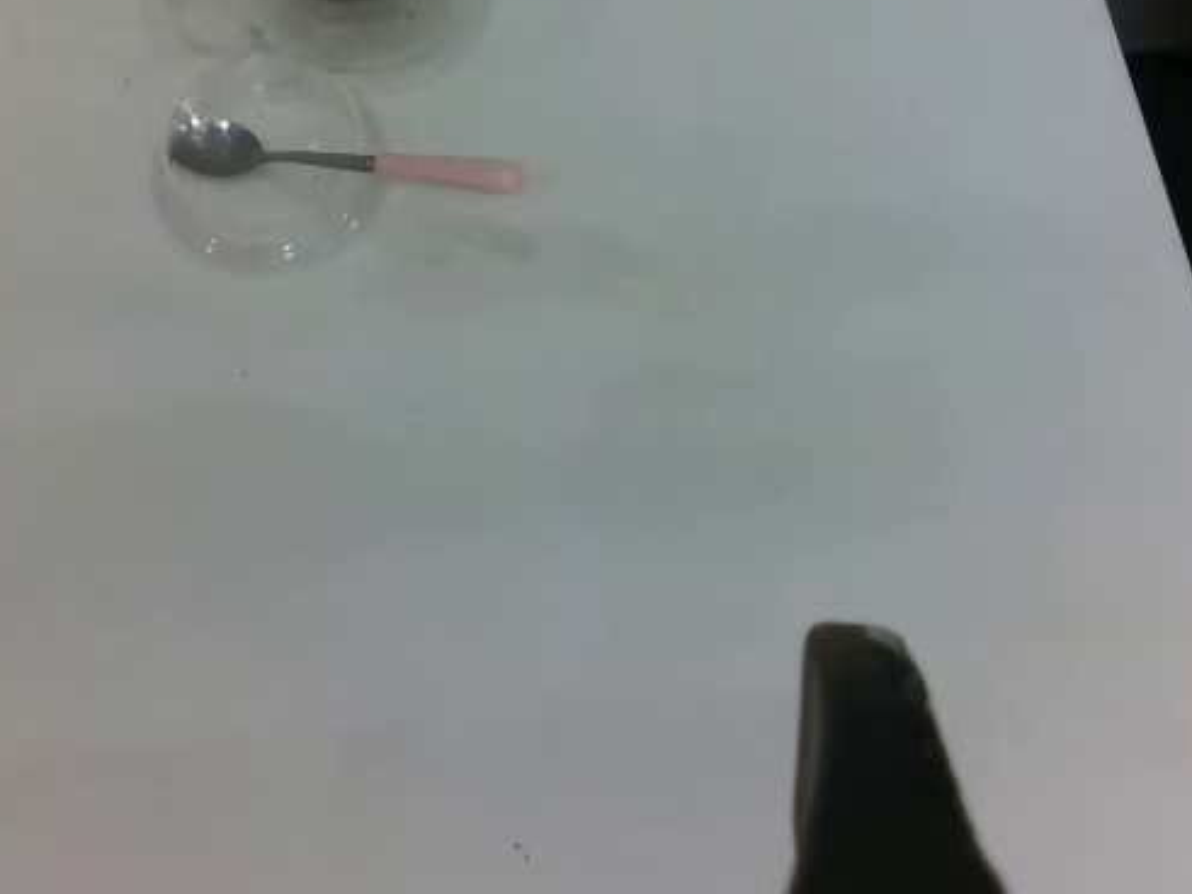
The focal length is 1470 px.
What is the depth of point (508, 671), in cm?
46.8
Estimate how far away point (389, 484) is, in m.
0.50
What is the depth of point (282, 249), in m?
0.55
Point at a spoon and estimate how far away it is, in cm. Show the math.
Location: (207, 146)
Endpoints: (171, 144), (521, 176)
Size in pixels = sqrt((521 - 171)**2 + (176 - 144)**2) = 351 px
Actual size ~ 13.7 cm
Depth = focal length * actual size / size in pixels = 1470 * 13.7 / 351 = 57.4 cm
